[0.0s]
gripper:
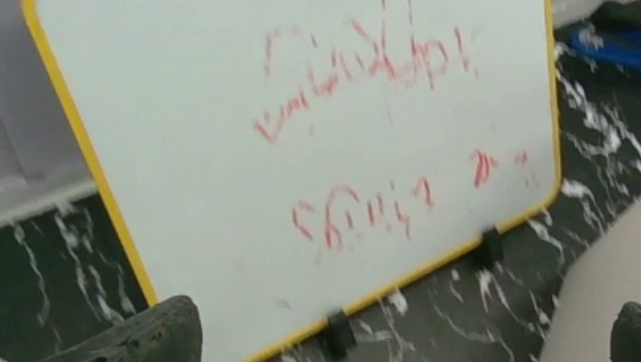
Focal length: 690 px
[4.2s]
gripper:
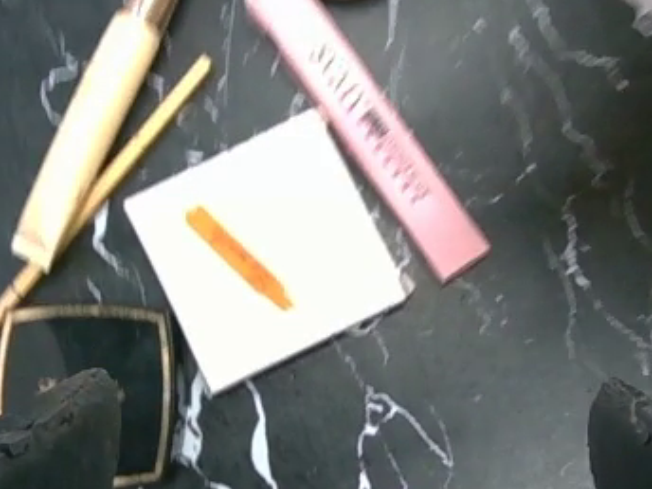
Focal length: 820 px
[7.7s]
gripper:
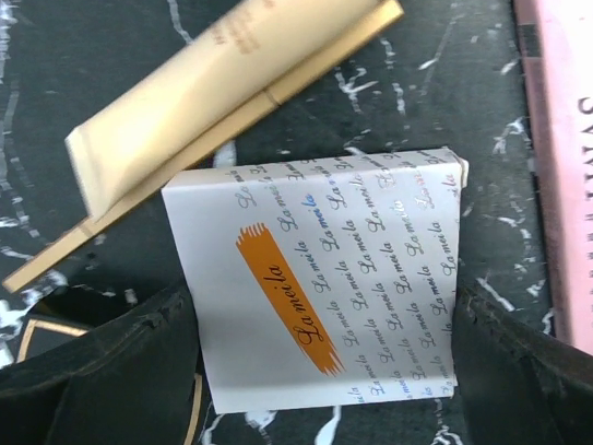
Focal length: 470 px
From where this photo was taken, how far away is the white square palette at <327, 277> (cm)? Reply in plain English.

I'd say 13 cm.

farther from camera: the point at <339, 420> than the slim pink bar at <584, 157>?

Yes.

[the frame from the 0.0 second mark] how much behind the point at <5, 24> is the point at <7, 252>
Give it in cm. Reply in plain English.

by 8 cm

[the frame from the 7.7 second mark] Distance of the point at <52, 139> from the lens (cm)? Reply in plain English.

Approximately 15 cm.

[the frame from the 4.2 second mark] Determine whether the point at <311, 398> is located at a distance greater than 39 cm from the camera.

No.

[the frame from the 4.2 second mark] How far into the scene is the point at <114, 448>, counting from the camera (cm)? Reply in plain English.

The depth is 15 cm.

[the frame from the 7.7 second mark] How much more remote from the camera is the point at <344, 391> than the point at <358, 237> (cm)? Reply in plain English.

Around 2 cm deeper.

